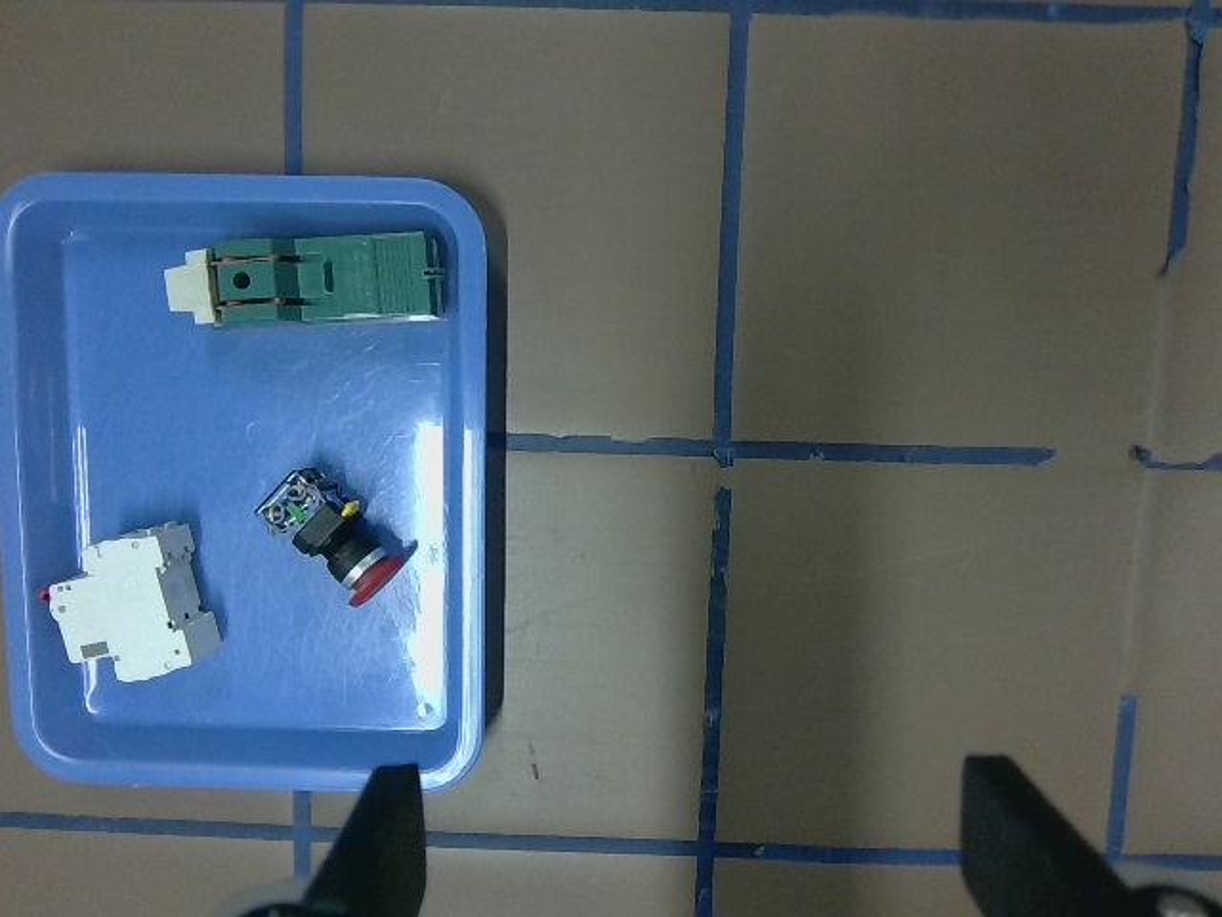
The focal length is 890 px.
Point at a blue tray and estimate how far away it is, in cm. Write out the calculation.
Position in the image: (142, 415)
Edge pixels: (243, 176), (243, 786)
Apparent size = 786 - 176 = 610 px
Actual size ≈ 33.4 cm
Distance = focal length × actual size / apparent size = 890 × 33.4 / 610 = 48.7 cm
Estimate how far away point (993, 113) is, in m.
0.474
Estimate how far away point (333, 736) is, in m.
0.516
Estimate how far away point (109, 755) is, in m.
0.502
